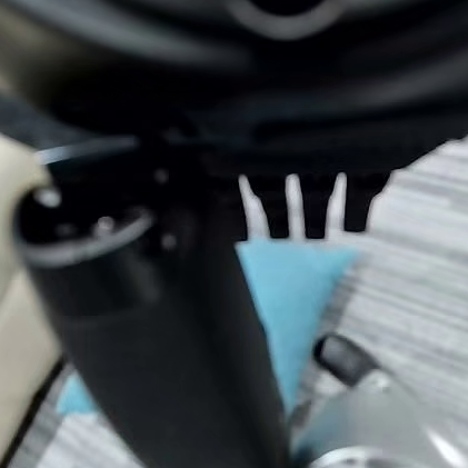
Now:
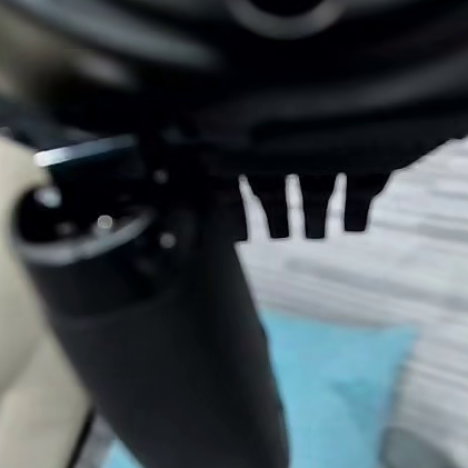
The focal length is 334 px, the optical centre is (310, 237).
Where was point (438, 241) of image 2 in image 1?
[395, 191]
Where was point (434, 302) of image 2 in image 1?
[384, 239]
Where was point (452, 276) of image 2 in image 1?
[403, 219]
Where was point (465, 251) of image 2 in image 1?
[416, 200]
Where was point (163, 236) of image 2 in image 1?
on the gripper
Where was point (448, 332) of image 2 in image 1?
[392, 263]
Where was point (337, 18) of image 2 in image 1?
on the gripper
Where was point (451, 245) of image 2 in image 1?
[406, 194]
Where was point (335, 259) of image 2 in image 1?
hidden
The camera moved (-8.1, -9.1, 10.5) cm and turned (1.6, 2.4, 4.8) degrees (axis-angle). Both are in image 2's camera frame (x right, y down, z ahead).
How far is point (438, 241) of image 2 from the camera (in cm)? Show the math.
In image 1: (395, 191)
Lens distortion: small
With the camera's turn undone = (395, 191) rotated by (-1.6, -2.4, -4.8) degrees = (376, 195)
Shift in x = 376 - 438 = -62 px
Pixels from centre = 376 - 310 = 66 px
Depth = (focal length * move right - pixels from centre * move ahead) / shift = (334 * (-8.1) - 66 * 10.5) / (-62) = (-2705.4 - 693) / (-62) = -3398.4 / (-62) = 54.8 cm
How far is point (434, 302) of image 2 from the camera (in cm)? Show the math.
In image 1: (384, 239)
Lens distortion: small
With the camera's turn undone = (384, 239) rotated by (-1.6, -2.4, -4.8) degrees = (370, 243)
Shift in x = 370 - 434 = -64 px
Pixels from centre = 370 - 310 = 60 px
Depth = (focal length * move right - pixels from centre * move ahead) / shift = (334 * (-8.1) - 60 * 10.5) / (-64) = (-2705.4 - 630) / (-64) = -3335.4 / (-64) = 52.1 cm
